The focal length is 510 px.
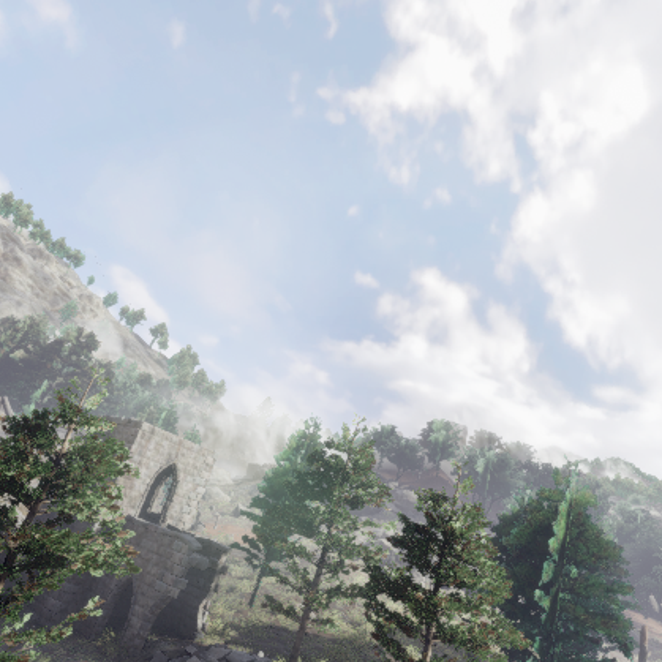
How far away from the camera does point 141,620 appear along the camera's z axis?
23804 millimetres

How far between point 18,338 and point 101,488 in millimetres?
53384

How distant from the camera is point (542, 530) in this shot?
24658 mm

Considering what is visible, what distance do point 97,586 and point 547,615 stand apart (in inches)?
823

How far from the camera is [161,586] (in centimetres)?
2395

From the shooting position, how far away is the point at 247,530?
5987 cm

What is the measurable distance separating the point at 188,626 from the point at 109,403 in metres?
58.3

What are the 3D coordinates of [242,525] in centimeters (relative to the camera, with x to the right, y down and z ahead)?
(-1008, 2268, 6204)

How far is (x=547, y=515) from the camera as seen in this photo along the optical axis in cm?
2481

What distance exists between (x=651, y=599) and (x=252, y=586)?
63503 mm

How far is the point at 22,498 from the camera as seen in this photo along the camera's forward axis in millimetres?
14146

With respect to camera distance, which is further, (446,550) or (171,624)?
(171,624)

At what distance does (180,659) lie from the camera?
73.4ft

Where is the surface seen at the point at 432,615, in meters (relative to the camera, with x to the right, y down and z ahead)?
(2.98, 8.13, 15.03)

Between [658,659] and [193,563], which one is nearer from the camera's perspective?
[193,563]

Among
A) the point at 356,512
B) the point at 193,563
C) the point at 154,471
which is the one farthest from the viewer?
the point at 356,512

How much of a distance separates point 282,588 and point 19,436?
27320 millimetres

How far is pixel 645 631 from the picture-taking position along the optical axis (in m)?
29.8

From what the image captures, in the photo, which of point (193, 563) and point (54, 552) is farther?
point (193, 563)

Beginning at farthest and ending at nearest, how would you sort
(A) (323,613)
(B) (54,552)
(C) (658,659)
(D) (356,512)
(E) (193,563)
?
(D) (356,512), (C) (658,659), (A) (323,613), (E) (193,563), (B) (54,552)

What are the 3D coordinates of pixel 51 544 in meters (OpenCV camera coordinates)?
(-7.27, 5.56, 14.21)

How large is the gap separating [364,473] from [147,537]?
10.9 metres

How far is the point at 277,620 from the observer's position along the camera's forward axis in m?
31.0
